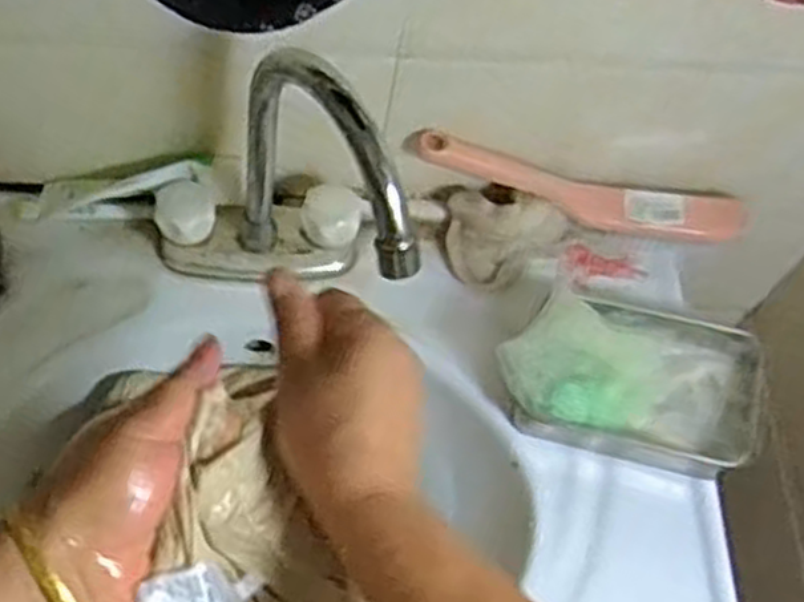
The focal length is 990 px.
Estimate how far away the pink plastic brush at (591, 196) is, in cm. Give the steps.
Edges: (403, 147), (744, 225)
Real span across the line of sight ≈ 24.9 cm
Span in pixels = √((744 − 403)² + (225 − 147)²) = 350 px
Depth = focal length × real span / span in pixels = 990 × 24.9 / 350 = 70.4 cm
